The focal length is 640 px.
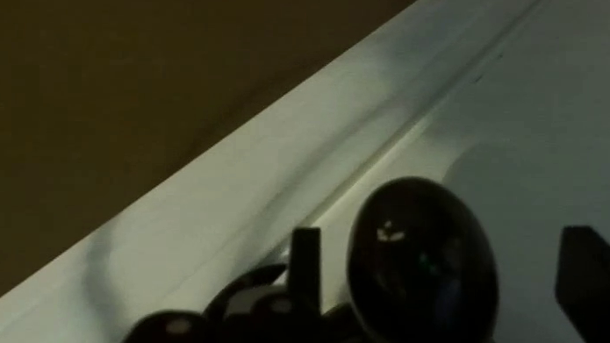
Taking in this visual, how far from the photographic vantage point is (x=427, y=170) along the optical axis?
28.2 centimetres

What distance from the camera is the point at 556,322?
21.9cm

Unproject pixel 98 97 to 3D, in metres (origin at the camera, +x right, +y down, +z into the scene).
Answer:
(-0.109, -0.039, 0.347)

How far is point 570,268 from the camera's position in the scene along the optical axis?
155mm

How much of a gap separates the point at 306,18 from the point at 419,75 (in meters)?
0.105

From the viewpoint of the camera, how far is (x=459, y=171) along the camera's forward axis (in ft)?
0.923

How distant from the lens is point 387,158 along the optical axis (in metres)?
0.288

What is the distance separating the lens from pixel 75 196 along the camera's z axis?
28.4cm

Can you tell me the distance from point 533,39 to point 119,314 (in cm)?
28.3

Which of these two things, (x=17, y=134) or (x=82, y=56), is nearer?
(x=17, y=134)

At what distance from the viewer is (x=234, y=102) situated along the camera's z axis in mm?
342

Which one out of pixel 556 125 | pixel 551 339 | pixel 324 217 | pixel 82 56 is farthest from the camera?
pixel 82 56

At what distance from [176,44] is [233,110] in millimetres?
81

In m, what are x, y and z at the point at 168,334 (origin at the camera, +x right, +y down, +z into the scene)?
(-0.024, 0.028, 0.112)

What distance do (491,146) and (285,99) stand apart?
0.103m

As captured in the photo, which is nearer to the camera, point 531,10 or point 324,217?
point 324,217

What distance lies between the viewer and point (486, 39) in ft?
1.233

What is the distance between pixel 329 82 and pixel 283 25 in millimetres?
90

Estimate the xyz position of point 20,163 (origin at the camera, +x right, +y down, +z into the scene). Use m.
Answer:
(-0.132, -0.004, 0.303)

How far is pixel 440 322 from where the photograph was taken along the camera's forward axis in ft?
0.471

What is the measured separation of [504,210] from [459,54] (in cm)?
12.8

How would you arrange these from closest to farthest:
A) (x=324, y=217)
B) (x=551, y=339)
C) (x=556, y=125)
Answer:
(x=551, y=339) → (x=324, y=217) → (x=556, y=125)

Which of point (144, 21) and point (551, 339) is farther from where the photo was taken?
point (144, 21)
